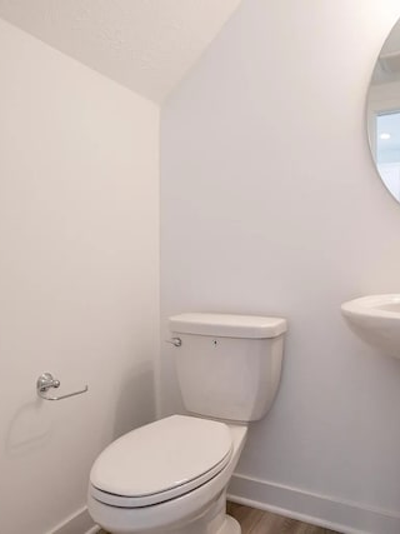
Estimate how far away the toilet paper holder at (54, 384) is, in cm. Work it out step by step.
Edges: (38, 376), (87, 391)
Actual size ≈ 16.0 cm
Size in the image = √((87 − 38)² + (391 − 376)²) = 51 px
Focal length ≈ 400 px
Distance from the camera = focal length × actual size / size in the image = 400 × 16.0 / 51 = 125.5 cm
